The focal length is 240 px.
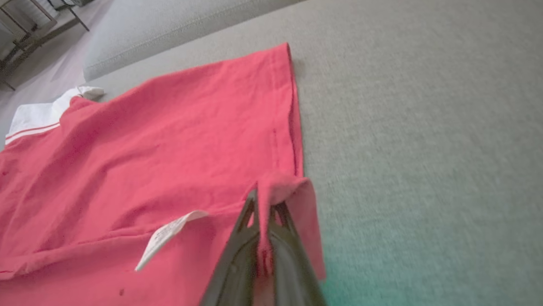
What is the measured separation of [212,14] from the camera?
491 millimetres

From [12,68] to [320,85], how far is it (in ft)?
9.74

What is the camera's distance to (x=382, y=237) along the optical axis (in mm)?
134

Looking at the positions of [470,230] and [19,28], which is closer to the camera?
[470,230]

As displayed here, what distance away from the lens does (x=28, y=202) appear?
0.21m

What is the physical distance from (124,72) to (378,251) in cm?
39.8

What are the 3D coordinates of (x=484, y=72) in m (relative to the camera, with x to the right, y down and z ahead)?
(0.155, -0.059, 0.180)

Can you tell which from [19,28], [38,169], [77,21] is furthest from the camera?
[19,28]

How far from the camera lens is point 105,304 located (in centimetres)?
13.5

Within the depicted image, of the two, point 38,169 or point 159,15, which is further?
point 159,15

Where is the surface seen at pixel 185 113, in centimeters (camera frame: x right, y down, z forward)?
(-7.9, -3.6, 22.0)

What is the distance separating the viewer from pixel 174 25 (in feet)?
1.65

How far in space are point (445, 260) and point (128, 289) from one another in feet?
0.61

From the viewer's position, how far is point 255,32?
0.996 ft

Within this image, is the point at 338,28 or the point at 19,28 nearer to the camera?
the point at 338,28

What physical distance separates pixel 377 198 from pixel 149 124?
0.668 ft

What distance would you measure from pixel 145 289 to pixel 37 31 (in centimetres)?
346.4

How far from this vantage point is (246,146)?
0.610 ft

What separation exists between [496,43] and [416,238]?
0.18 metres

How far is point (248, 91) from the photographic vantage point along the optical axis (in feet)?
0.72

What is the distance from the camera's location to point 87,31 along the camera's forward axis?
74.13 inches

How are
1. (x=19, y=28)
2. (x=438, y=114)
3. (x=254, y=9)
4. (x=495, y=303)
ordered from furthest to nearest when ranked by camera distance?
(x=19, y=28) > (x=254, y=9) > (x=438, y=114) > (x=495, y=303)

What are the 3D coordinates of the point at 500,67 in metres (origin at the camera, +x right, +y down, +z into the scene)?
(0.166, -0.062, 0.179)
